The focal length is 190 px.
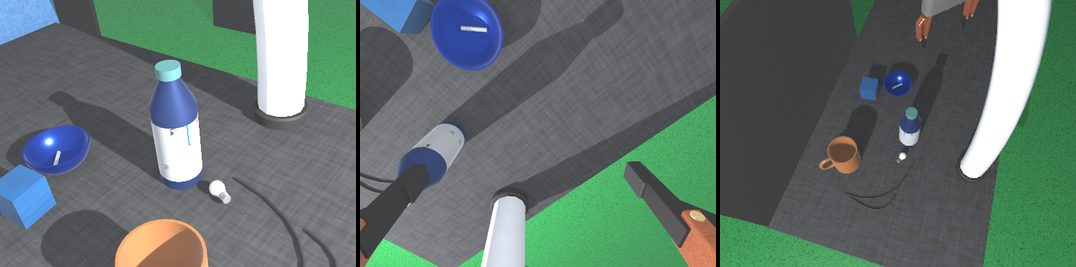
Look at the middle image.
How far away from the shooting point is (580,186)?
5.270 feet

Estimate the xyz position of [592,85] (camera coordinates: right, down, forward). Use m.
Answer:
(0.099, -0.088, 0.349)

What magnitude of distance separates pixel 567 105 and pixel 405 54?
0.949ft

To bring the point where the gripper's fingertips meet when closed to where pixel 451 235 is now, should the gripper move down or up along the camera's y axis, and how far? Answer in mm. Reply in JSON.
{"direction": "down", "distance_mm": 247}

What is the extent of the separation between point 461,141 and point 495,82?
0.407ft

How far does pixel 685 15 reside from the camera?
1.010 feet

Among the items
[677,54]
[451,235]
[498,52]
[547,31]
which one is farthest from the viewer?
[451,235]

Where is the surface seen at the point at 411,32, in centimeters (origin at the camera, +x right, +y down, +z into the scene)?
(-18.5, -14.8, 28.1)

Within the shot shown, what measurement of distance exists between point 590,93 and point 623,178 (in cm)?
145.0

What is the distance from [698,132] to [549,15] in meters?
1.66

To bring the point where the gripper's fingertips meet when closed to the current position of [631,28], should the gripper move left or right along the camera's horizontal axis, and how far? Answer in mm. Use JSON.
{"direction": "right", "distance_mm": 157}

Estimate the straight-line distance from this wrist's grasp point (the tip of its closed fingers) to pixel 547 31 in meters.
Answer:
0.28

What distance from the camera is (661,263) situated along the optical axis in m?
2.15

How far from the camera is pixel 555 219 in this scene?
5.787ft

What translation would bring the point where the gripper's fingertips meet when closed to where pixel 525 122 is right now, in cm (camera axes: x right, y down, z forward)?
(-1.9, -4.1, 26.9)

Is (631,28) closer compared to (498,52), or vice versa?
(498,52)

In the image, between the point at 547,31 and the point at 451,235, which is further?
the point at 451,235

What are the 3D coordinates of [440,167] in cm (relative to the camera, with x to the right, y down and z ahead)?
(-13.8, 4.8, 26.9)

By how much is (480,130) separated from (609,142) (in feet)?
0.87

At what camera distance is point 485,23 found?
11.66 inches

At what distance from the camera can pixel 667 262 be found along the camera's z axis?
2141 millimetres

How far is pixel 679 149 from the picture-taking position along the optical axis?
149.2 cm

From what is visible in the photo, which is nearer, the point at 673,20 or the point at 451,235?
the point at 673,20

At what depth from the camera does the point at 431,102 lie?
1.149ft

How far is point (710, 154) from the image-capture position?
152.4 centimetres

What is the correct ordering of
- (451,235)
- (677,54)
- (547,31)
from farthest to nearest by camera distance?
(451,235) > (677,54) > (547,31)

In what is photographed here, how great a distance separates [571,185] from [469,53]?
342mm
